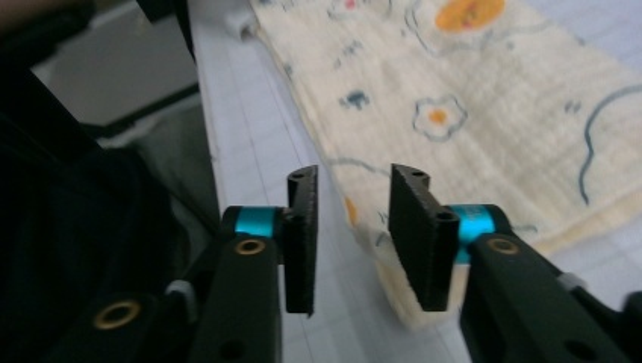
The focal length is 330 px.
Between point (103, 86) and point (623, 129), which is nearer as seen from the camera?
point (623, 129)

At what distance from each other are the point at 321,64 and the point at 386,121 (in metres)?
0.078

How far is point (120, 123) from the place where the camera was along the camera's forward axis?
4.595ft

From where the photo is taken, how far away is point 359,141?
0.600ft

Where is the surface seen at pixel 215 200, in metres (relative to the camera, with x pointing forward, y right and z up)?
(0.307, -0.098, -0.018)

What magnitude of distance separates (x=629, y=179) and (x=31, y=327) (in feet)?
1.035

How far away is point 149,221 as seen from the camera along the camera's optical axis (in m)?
0.272

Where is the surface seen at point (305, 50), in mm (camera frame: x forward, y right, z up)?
(248, -12, 98)

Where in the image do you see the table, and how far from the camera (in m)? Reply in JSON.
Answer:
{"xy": [250, 152], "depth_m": 0.203}

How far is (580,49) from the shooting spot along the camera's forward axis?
0.175m

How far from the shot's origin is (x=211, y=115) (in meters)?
0.235

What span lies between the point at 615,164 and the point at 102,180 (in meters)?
0.361

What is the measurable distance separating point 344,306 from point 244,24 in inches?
10.16

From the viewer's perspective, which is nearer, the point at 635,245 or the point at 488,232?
the point at 488,232

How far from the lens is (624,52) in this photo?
16.7cm

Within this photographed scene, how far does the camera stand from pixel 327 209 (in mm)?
164

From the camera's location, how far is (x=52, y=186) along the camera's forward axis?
0.872 ft

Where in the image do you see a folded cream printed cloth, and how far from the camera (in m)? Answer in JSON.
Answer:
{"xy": [485, 106], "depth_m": 0.172}

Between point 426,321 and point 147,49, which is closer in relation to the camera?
point 426,321
